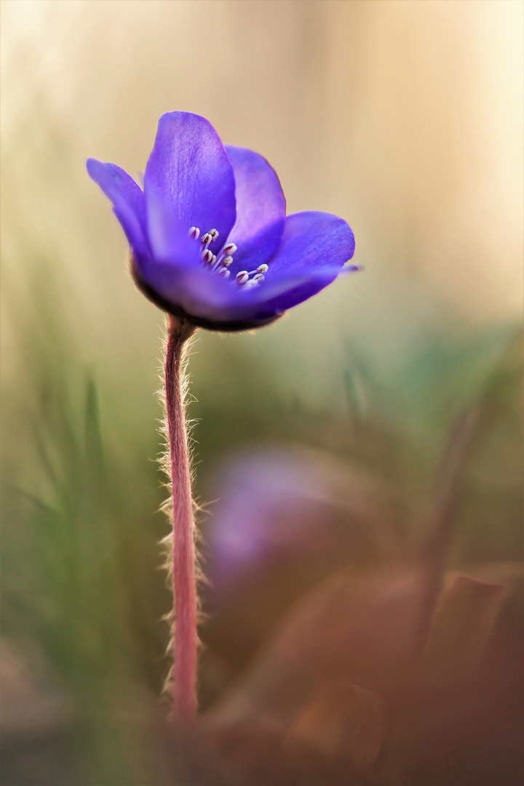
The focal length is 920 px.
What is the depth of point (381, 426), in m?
0.137
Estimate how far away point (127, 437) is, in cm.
13.7
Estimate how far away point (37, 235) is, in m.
0.145
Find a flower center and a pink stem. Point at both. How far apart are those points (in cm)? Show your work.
Flower center: at (225, 260), depth ≈ 10.0 cm
Pink stem: at (180, 528), depth ≈ 8.5 cm
Offset in the image plane ≈ 2.7 cm
Depth offset = 10.0 - 8.5 = 1.5 cm
Total distance = sqrt(offset in the image plane^2 + depth offset^2) = sqrt(2.7^2 + 1.5^2) = 3.1 cm
